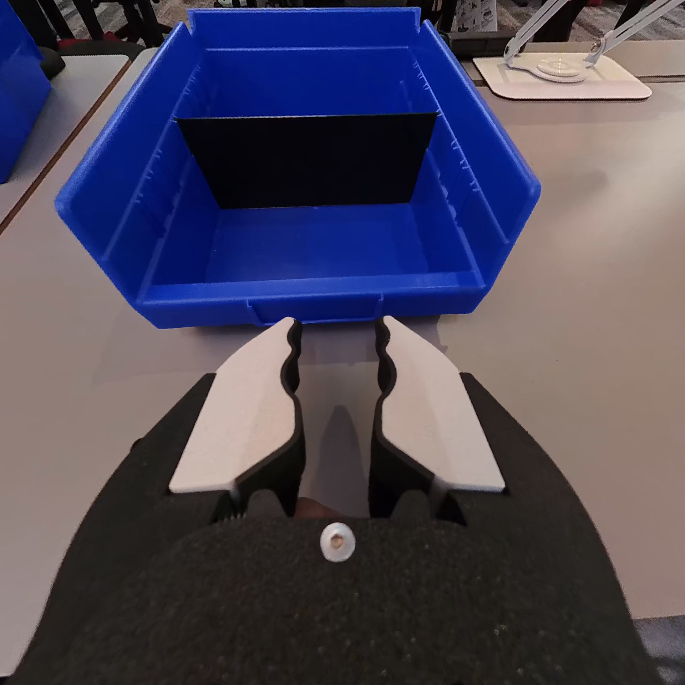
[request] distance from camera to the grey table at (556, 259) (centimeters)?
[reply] The estimated depth of the grey table at (556, 259) from the camera is 24.9 cm.
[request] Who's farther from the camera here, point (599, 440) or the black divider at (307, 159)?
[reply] Of the two, point (599, 440) and the black divider at (307, 159), the farther is the black divider at (307, 159).
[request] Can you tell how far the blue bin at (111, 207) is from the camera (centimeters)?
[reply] The blue bin at (111, 207) appears at a camera distance of 14.7 cm.
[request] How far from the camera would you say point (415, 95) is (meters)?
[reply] Seen from the camera, point (415, 95) lies at a depth of 0.265 m.
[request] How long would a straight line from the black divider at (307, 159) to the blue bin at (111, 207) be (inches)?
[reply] Going straight from the black divider at (307, 159) to the blue bin at (111, 207) covers 6.0 in.
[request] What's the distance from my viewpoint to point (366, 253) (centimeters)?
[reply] Looking through the camera, point (366, 253) is about 24.9 cm away.
